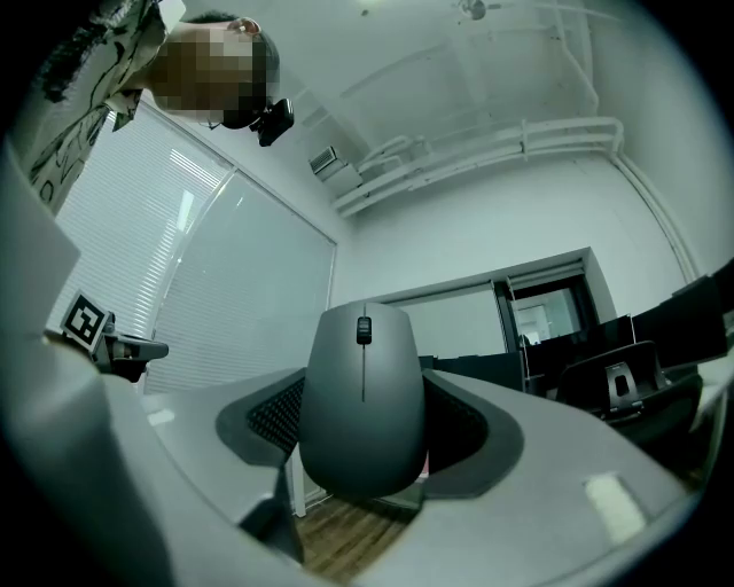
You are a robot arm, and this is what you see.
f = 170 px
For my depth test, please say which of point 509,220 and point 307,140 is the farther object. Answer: point 307,140
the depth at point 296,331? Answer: 1.21 metres
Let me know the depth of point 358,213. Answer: 2.24 metres
